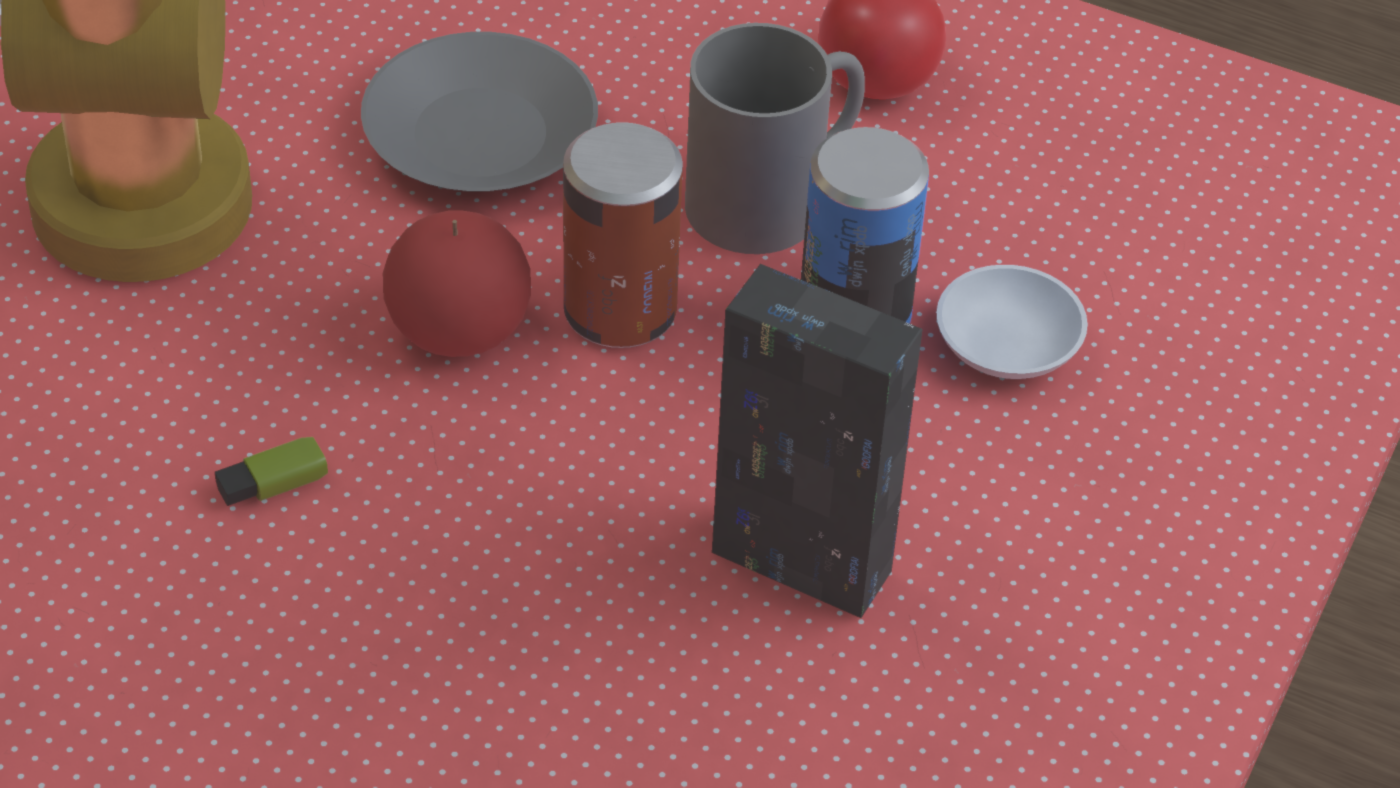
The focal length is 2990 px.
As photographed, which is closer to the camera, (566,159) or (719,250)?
(566,159)

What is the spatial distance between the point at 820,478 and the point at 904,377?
0.08 metres

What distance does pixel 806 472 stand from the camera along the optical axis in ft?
5.03

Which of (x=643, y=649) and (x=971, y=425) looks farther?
(x=971, y=425)

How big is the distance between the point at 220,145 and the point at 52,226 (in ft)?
0.37

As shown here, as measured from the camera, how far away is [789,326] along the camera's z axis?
1.47 m

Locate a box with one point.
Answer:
[812,438]

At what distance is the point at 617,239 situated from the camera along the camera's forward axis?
165.0 centimetres

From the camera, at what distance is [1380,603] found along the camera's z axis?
8.303ft

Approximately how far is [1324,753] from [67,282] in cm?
116.6

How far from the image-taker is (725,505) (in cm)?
158.4

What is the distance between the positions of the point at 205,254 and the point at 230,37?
206mm

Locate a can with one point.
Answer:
(621, 234)

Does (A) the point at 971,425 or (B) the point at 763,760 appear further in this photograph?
(A) the point at 971,425

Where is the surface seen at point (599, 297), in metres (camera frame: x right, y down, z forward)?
(-0.057, -0.055, 1.687)

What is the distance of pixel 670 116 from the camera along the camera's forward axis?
1.85 meters

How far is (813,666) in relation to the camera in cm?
156.9

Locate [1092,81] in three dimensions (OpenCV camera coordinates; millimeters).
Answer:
(248, -198, 1890)

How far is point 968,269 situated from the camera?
1.77m
